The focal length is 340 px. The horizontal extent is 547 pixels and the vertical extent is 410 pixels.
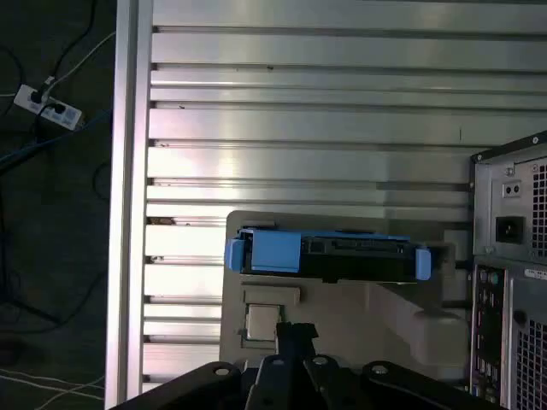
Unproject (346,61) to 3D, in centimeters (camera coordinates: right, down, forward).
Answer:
(7.8, -15.3, 35.1)

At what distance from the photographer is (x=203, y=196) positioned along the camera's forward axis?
0.35 m

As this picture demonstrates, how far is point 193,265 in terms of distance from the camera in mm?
344

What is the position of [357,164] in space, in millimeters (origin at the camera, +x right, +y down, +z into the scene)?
(88, -46, 348)

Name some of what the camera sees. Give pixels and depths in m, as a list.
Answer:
- disk [329,254]: 0.189 m
- chip [261,320]: 0.324 m

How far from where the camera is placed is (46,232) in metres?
1.17

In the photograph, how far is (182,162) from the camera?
13.69 inches

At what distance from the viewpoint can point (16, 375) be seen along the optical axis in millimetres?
1157

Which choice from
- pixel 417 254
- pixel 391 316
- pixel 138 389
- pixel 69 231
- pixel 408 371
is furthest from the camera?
pixel 69 231

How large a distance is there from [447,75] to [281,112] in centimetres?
17.8

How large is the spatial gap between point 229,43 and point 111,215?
0.709 ft

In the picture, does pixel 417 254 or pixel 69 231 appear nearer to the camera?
pixel 417 254

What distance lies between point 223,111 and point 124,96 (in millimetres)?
103

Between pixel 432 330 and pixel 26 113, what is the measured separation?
1431mm

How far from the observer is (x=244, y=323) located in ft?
1.08

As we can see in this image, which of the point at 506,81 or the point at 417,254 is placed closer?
the point at 417,254

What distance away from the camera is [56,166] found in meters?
1.18

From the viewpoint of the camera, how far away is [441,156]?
13.70 inches
